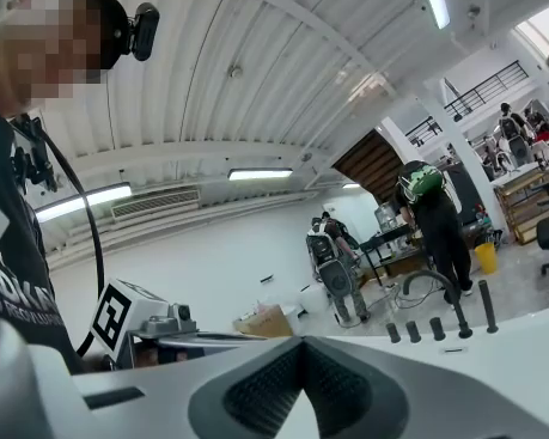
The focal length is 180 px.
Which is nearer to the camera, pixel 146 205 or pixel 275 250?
pixel 146 205

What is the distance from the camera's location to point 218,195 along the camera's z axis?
3335mm

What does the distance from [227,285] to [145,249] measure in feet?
5.104

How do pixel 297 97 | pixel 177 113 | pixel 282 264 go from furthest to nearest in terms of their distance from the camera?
pixel 282 264, pixel 297 97, pixel 177 113

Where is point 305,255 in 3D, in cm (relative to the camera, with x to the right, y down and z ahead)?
(71.0, 82.3, 403.4)

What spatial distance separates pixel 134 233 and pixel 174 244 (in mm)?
722

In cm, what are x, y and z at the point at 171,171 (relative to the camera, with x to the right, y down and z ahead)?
(-137.0, -65.9, 230.5)

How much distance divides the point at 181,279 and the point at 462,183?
477.7 centimetres

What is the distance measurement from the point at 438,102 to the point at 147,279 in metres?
5.166

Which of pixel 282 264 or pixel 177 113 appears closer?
pixel 177 113

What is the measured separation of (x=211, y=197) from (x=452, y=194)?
408.4 cm

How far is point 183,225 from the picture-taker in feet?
10.376

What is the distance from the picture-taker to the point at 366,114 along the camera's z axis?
8.587 ft

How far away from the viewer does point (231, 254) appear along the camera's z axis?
3369mm

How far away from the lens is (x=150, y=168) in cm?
206.2

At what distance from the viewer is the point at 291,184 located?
13.737 ft

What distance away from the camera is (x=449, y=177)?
206.2 cm

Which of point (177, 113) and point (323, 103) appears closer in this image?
point (177, 113)

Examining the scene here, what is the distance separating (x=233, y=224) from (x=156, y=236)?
57.12 inches

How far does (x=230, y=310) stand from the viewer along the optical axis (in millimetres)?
2882

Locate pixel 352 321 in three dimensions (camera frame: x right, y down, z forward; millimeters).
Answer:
(1002, 1324, 1966)

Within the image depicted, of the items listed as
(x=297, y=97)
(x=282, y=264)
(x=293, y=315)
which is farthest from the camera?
(x=282, y=264)

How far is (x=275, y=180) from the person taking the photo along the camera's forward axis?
3.729m
